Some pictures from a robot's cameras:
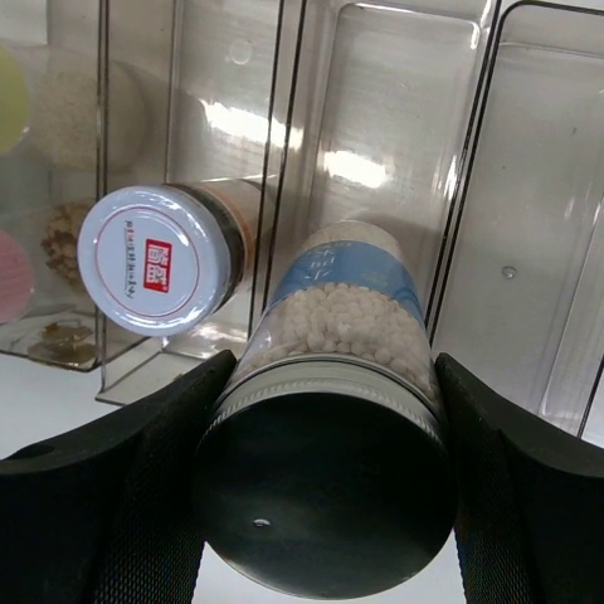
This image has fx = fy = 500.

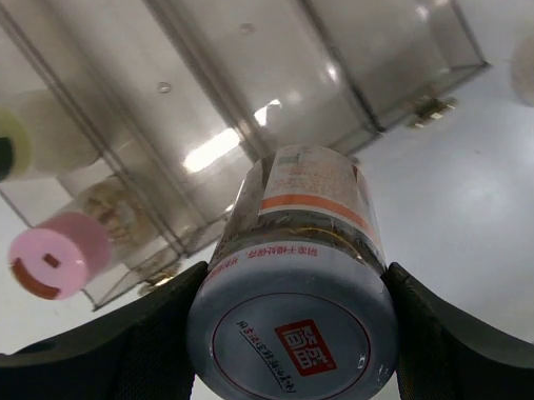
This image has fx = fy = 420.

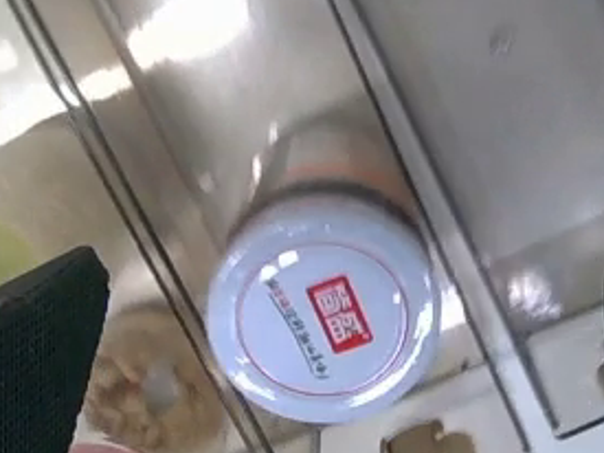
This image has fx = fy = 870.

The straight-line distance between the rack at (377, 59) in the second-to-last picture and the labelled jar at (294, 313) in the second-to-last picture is 10.2 inches.
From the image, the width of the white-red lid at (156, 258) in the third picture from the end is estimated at 2.5 inches.
